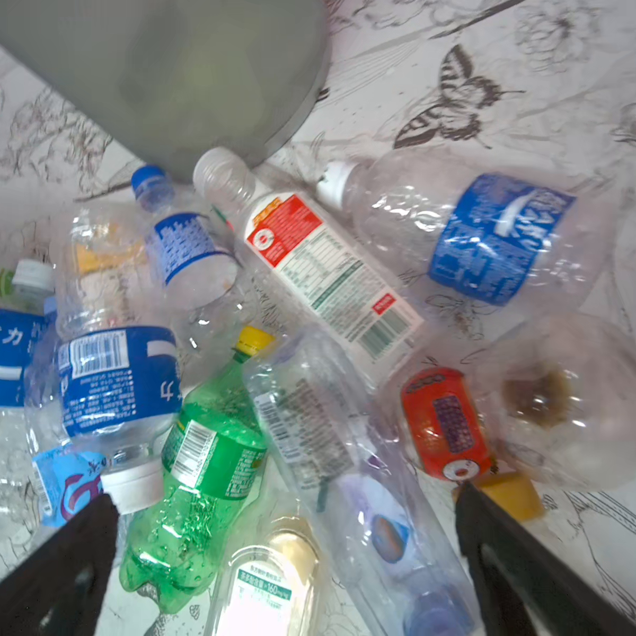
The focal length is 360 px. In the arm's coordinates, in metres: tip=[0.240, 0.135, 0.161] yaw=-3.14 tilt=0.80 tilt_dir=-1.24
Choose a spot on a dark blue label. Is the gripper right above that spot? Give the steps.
Dark blue label: at (509, 213)
Where the gripper would land: (336, 481)
Offset right in the image: about 0.088 m
Offset up in the image: about 0.119 m
Image right, in the arm's axes = (cos(yaw), sin(yaw)) = (cos(-3.14), sin(-3.14)) = (-1.000, -0.002)
Image up, in the arm's axes = (-sin(yaw), cos(yaw)) = (0.002, -1.000)
Move = offset right * image right + offset up * image up = 0.088 * (-1.000, -0.002) + 0.119 * (0.002, -1.000) = (-0.088, -0.119) m
New position = tip + move = (0.240, 0.135) + (-0.088, -0.119) = (0.152, 0.016) m
Distance to move = sqrt((-0.088)^2 + (-0.119)^2) = 0.148 m
Lined up (within 0.02 m)? 0.148 >= 0.02, so no
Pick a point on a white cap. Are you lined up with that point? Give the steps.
White cap: at (134, 486)
Where the gripper would land: (336, 481)
Offset right in the image: about -0.108 m
Offset up in the image: about -0.008 m
Image right, in the arm's axes = (cos(yaw), sin(yaw)) = (cos(-3.14), sin(-3.14)) = (-1.000, -0.002)
Image up, in the arm's axes = (-sin(yaw), cos(yaw)) = (0.002, -1.000)
Move = offset right * image right + offset up * image up = -0.108 * (-1.000, -0.002) + (-0.008) * (0.002, -1.000) = (0.108, 0.008) m
New position = tip + move = (0.240, 0.135) + (0.108, 0.008) = (0.348, 0.143) m
Distance to move = sqrt(0.108^2 + 0.008^2) = 0.108 m
Lined up (within 0.02 m)? 0.108 >= 0.02, so no
